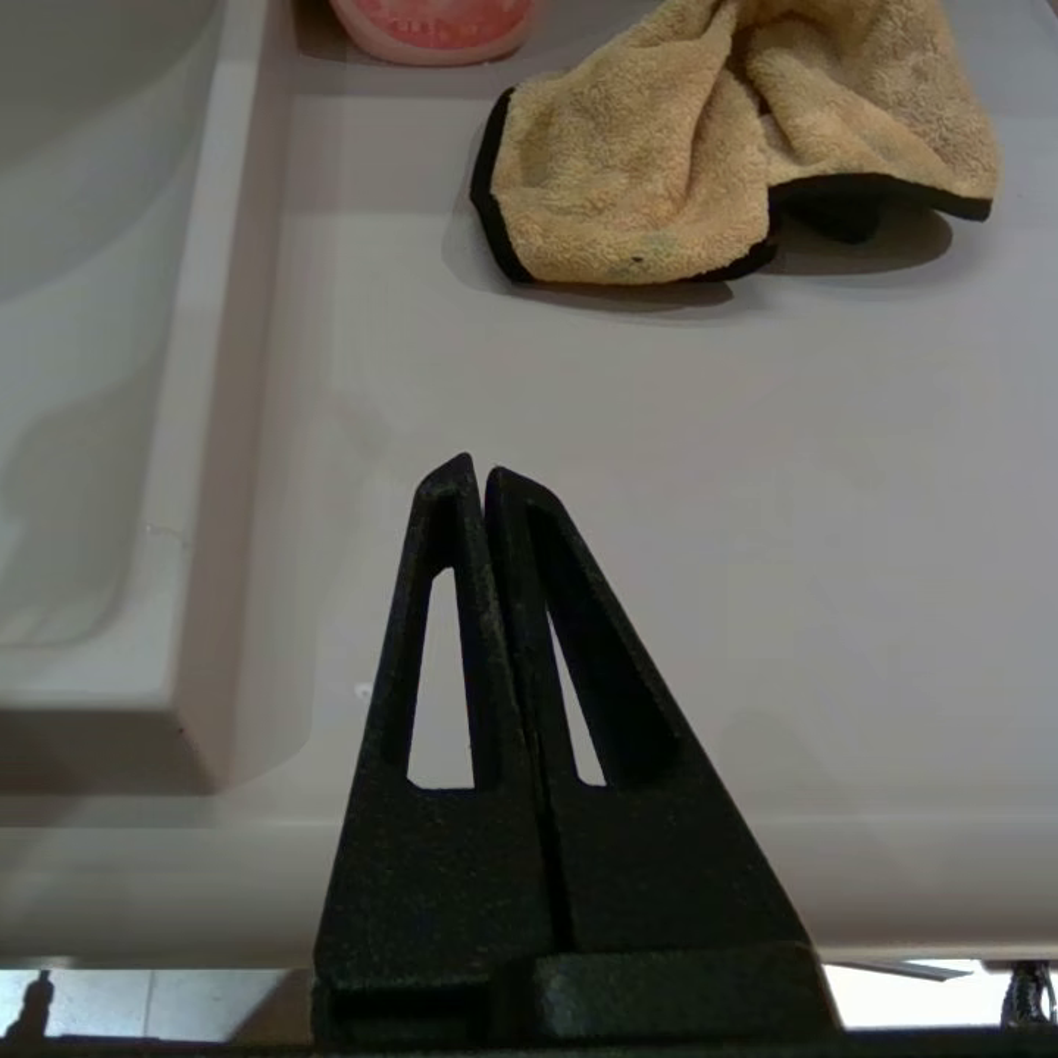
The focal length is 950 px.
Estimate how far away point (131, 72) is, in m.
0.40
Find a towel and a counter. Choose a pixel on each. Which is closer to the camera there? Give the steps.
Towel: pixel (726, 140), depth ~ 33.4 cm
Counter: pixel (873, 559), depth ~ 30.3 cm
Comparison: 30.3 < 33.4
Closer: counter
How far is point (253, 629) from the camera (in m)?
0.28
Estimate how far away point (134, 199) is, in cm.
38.4
